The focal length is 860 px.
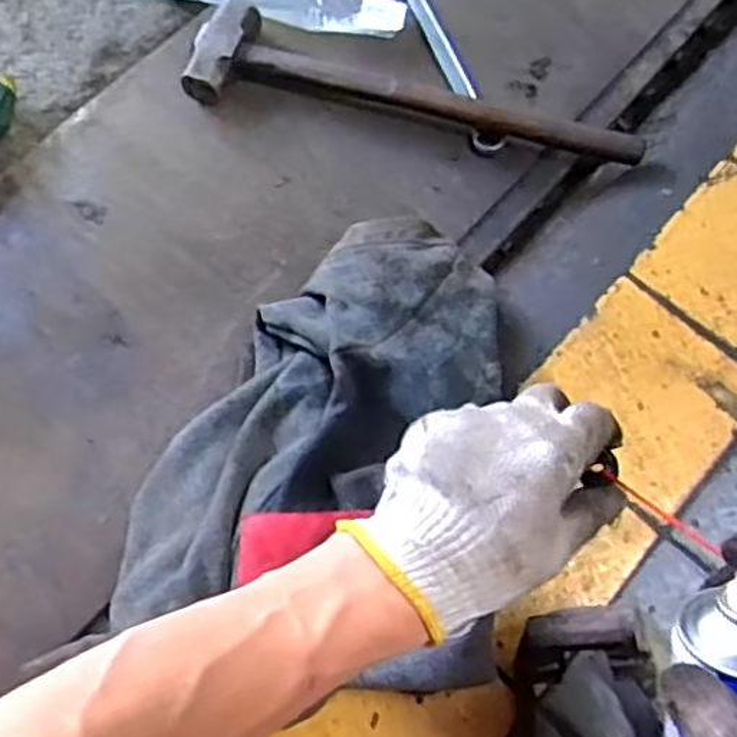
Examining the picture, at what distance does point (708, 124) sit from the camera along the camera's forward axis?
742 millimetres

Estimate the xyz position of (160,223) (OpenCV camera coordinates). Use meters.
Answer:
(-0.182, -0.128, 0.762)

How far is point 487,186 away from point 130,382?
1.153ft

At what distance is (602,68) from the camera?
802 mm

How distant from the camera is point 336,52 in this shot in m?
0.827

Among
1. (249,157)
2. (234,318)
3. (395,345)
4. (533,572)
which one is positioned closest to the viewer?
(533,572)

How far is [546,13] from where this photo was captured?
2.711 feet

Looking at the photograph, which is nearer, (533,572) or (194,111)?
(533,572)

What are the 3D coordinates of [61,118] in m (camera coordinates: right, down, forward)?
(-0.287, -0.235, 0.814)

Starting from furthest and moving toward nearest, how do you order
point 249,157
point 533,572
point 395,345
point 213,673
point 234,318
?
1. point 249,157
2. point 234,318
3. point 395,345
4. point 533,572
5. point 213,673

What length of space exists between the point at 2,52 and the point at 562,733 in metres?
0.773

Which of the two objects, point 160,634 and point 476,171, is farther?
point 476,171

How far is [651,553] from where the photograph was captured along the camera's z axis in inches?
24.79

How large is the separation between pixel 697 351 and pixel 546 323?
122 millimetres

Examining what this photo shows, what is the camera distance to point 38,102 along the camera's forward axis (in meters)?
0.816

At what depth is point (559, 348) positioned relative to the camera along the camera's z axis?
2.238ft

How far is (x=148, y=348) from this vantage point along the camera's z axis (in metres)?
0.716

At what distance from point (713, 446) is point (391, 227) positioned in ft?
1.004

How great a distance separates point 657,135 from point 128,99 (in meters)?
0.496

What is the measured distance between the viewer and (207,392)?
2.311ft

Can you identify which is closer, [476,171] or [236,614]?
[236,614]

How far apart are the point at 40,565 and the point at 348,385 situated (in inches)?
10.51

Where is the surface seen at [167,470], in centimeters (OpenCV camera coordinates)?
(-15.2, 7.7, 66.9)
